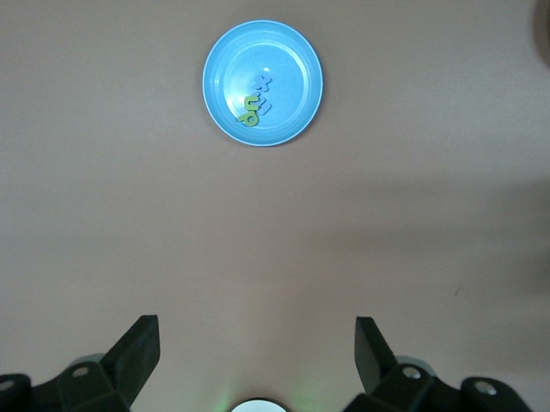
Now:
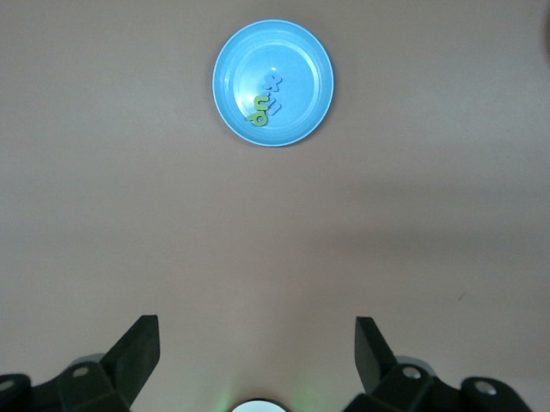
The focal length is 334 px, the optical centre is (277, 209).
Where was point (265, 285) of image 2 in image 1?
[261, 284]
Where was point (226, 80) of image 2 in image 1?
[216, 81]
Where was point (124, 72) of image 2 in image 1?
[115, 76]
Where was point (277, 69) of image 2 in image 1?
[266, 69]
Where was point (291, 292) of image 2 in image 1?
[287, 291]
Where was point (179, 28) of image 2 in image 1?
[168, 31]
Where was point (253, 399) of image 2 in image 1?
[253, 398]
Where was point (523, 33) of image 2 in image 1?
[511, 27]
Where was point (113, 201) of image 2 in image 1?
[107, 204]
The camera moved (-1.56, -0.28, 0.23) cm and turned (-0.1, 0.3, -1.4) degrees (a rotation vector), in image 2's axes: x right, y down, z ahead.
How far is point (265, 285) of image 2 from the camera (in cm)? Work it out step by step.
Match in image 1: (261, 284)
Lens distortion: small
Without the rotation = (261, 284) rotated by (0.1, -0.3, 1.4) degrees = (257, 283)
Disparity in x = 257 - 265 = -8 px, too small to triangulate
Depth by eye: about 63.9 cm
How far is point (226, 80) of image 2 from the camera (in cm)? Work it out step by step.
Match in image 1: (216, 81)
Lens distortion: small
Without the rotation = (216, 81) rotated by (0.1, -0.3, 1.4) degrees = (217, 79)
Disparity in x = 217 - 226 = -9 px, too small to triangulate
Depth by eye: about 55.6 cm
